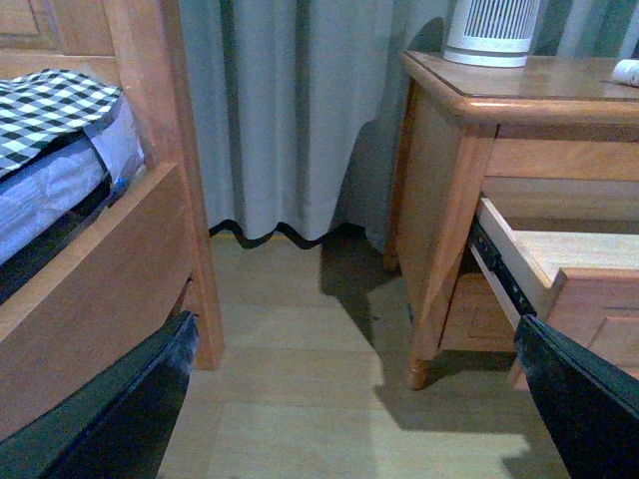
[request] The distance from the gripper fingertips to the checked cloth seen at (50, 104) is what?
A) 40.5 cm
B) 68.7 cm
[reply] A
